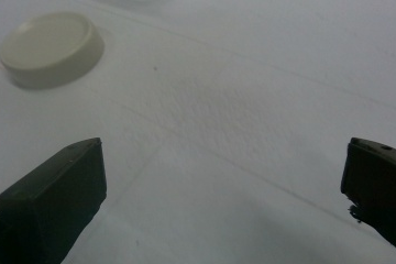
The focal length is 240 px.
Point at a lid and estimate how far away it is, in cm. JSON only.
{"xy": [52, 49], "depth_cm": 20.0}
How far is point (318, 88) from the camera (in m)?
0.18
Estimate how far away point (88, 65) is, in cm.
21.0
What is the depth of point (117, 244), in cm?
13.2
